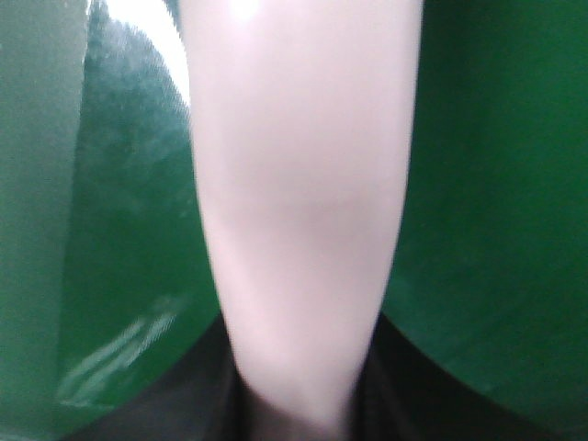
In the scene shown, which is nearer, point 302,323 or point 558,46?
point 302,323

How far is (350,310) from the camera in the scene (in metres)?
0.083

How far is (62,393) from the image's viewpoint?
0.780 ft

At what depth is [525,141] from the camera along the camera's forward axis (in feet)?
0.664

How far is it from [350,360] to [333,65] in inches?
2.15

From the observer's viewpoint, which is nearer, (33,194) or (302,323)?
(302,323)

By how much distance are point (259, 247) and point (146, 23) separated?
0.541 ft

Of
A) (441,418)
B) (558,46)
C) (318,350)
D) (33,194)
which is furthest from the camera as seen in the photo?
(33,194)

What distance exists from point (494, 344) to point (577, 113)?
0.372 feet

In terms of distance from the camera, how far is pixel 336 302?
3.18 inches

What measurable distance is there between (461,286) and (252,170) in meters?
0.175

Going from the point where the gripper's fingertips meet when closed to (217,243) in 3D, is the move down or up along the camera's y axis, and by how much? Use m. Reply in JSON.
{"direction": "up", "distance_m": 0.023}

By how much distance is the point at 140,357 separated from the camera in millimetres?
233

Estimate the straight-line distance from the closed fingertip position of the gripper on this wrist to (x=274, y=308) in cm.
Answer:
4.4

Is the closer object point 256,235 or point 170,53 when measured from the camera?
point 256,235

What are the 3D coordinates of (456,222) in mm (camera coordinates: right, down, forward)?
(75, 8, 211)

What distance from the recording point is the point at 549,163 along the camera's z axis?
203 mm

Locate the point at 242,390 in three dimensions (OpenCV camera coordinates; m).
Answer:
(-0.010, 0.037, 0.089)

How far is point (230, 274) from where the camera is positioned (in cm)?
8.0

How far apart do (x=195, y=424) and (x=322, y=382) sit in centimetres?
3.0

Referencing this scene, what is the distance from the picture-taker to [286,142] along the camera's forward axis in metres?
0.070

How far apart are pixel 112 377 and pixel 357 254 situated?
8.14 inches

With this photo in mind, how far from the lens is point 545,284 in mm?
213

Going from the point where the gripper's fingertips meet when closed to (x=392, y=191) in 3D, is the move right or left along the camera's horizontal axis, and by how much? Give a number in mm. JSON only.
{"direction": "right", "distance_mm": 17}

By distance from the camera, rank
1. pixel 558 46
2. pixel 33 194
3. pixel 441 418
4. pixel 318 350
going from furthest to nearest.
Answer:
1. pixel 33 194
2. pixel 558 46
3. pixel 318 350
4. pixel 441 418

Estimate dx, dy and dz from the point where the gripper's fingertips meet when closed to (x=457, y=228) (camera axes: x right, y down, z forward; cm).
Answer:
(7.6, -1.9, 9.1)

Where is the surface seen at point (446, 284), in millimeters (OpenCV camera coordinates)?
(72, 38, 217)
